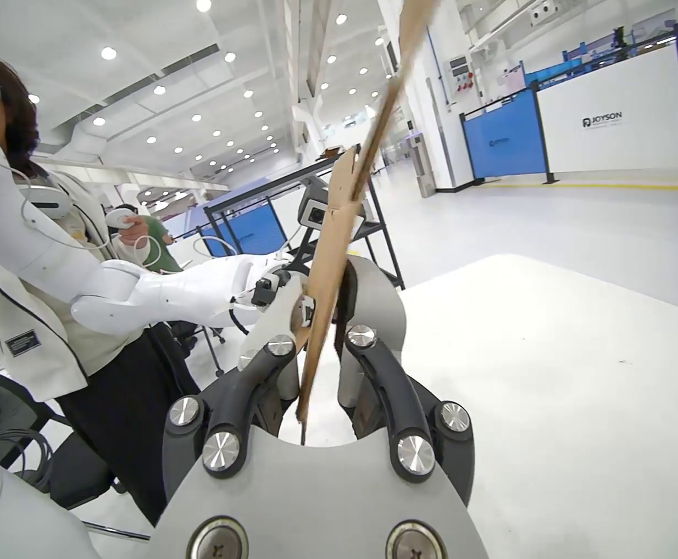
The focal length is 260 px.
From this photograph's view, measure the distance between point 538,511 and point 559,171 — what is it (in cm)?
374.0

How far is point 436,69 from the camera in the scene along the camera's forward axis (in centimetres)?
343.7

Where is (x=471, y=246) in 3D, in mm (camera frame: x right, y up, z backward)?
(1152, 296, -2378)

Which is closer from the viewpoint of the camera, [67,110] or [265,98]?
[67,110]

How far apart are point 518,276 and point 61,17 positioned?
4.450m

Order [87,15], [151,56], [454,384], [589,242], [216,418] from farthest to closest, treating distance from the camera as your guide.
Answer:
[151,56]
[87,15]
[589,242]
[454,384]
[216,418]

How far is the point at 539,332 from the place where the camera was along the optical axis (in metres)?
0.388

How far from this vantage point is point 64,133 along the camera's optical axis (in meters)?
3.587

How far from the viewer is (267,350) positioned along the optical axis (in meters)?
0.082

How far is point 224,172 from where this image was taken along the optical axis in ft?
17.724

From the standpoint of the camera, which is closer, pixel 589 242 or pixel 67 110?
pixel 589 242

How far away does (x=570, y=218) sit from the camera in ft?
7.007

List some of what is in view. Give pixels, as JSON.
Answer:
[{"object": "cardboard", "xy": [345, 231]}]

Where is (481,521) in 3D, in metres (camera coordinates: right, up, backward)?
(0.123, -0.211, -0.227)

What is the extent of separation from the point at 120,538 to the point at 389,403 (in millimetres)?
1700

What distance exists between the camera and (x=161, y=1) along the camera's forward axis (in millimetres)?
2537

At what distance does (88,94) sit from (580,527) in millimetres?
5371

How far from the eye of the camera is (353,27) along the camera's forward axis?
12.607 feet
